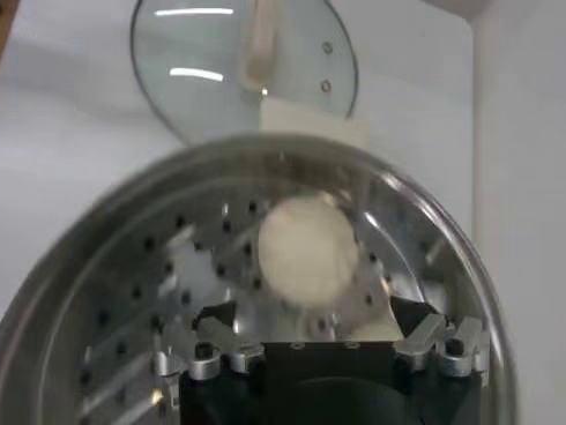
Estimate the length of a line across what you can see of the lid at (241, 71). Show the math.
Real size ≈ 28.0 cm
Endpoints: (135, 71), (356, 71)
Apparent size = 356 − 135 = 221 px
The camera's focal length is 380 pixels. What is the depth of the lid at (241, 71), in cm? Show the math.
Distance from the camera = focal length × real size ÷ apparent size = 380 × 28.0 ÷ 221 = 48.1 cm
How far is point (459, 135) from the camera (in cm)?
55.4
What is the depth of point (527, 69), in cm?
51.1
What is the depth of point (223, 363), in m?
0.152
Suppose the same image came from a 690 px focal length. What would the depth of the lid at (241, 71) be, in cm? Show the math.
Distance from the camera = focal length × real size ÷ apparent size = 690 × 28.0 ÷ 221 = 87.4 cm
